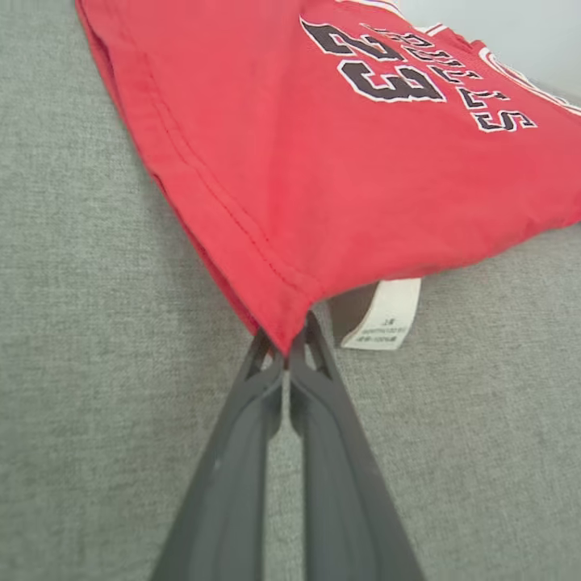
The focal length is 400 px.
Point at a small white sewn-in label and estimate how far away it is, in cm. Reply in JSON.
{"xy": [383, 315], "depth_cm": 13.9}
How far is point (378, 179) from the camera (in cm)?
17.1
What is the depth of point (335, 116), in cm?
18.9
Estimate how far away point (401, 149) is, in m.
0.190
